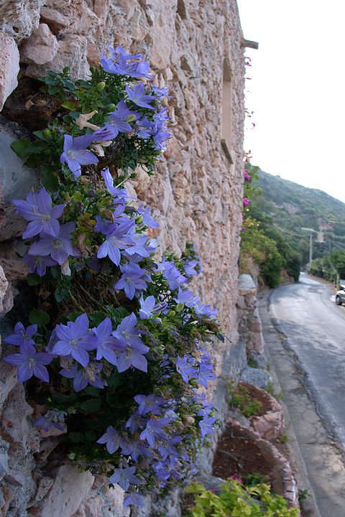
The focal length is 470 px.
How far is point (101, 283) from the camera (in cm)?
56.7
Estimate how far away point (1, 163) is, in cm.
48.8
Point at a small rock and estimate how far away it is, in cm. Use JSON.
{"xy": [39, 47], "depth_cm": 53.5}
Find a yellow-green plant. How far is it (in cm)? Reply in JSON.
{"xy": [239, 502], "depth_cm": 108.2}
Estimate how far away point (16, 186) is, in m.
0.496
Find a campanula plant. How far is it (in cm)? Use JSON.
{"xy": [111, 291], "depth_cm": 54.1}
